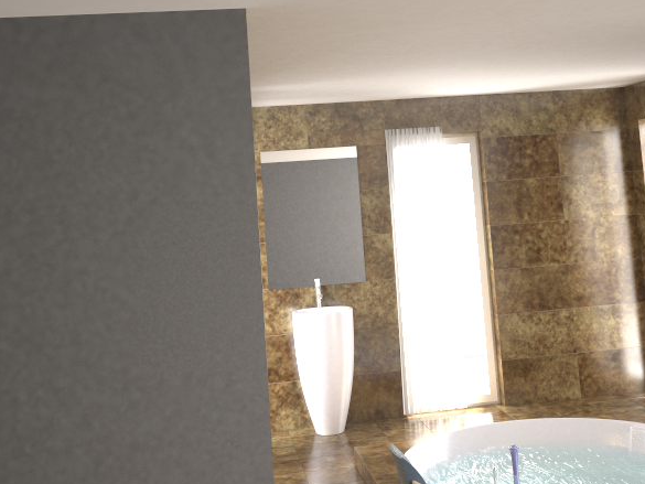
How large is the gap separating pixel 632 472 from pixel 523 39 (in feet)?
8.33

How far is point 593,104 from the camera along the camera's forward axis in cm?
784

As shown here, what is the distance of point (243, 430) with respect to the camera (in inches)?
147

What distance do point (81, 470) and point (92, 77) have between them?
145cm

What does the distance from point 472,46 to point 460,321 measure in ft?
18.7

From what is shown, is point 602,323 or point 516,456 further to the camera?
point 602,323

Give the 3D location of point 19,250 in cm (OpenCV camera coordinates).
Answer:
(-112, 2, 362)

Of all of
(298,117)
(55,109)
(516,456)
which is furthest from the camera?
(298,117)

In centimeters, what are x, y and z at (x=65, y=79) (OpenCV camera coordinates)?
(-98, -62, 361)

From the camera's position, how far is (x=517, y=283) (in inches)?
308

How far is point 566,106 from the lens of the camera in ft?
25.6

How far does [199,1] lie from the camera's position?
3.51 m

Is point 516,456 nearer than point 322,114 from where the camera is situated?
Yes

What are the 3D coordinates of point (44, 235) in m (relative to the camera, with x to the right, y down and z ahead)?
(-1.04, -0.03, 3.63)

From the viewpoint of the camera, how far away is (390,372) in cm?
771

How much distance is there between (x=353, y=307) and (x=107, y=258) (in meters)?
4.16

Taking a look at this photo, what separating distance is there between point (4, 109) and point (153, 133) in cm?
56

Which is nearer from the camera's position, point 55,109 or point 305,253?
point 55,109

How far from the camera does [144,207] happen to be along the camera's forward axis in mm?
3668

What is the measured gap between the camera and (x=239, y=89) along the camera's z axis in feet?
12.1

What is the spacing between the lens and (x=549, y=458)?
5992 millimetres

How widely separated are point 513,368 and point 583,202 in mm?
1468

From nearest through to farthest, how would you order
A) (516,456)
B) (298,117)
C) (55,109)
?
(55,109) → (516,456) → (298,117)
